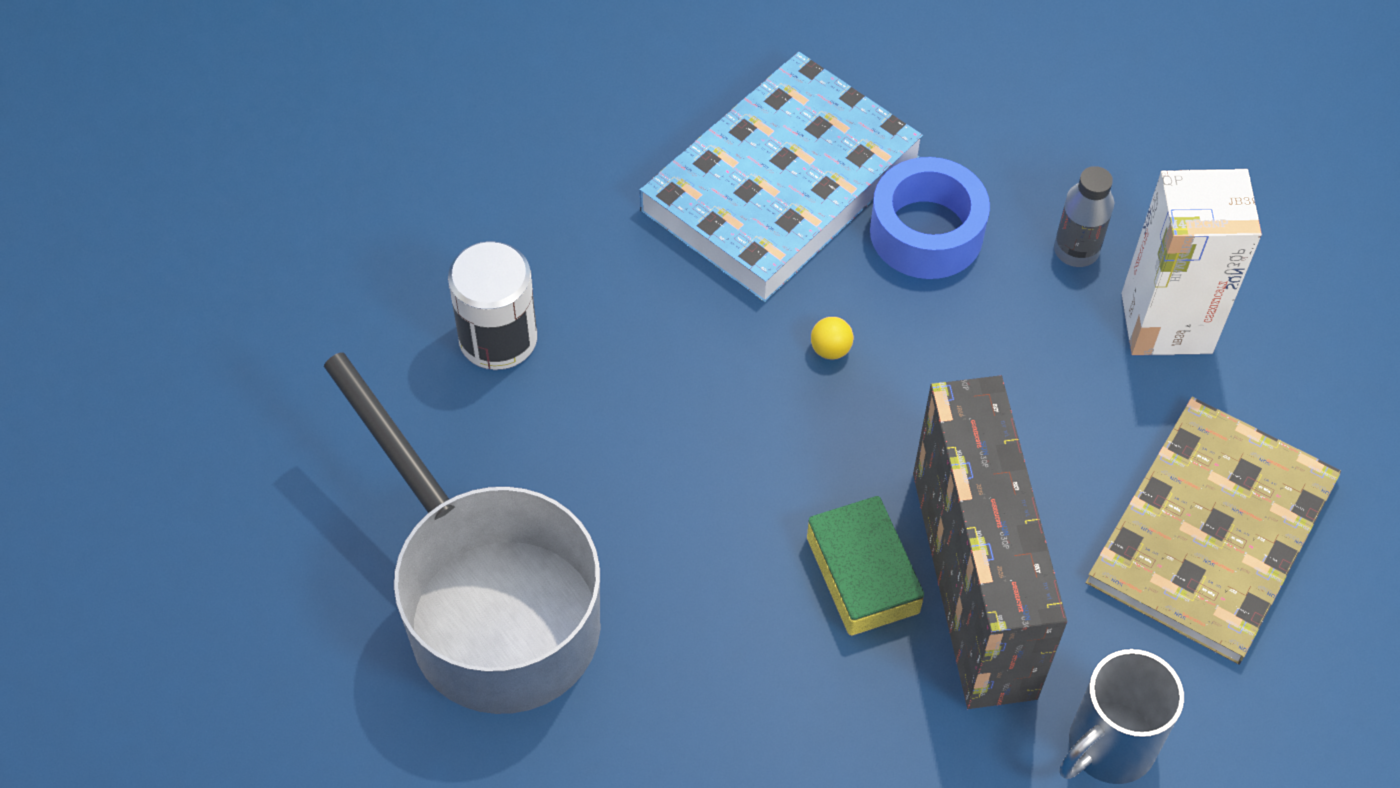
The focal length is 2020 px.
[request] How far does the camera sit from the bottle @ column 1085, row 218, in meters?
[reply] 1.90 meters
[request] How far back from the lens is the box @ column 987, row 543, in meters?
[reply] 1.63 meters
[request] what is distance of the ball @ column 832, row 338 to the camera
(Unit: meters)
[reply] 1.87 meters
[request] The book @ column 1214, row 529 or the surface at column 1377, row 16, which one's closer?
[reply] the book @ column 1214, row 529
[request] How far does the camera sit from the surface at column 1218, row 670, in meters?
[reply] 1.74 meters
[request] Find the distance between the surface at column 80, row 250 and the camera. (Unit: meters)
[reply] 1.96 meters
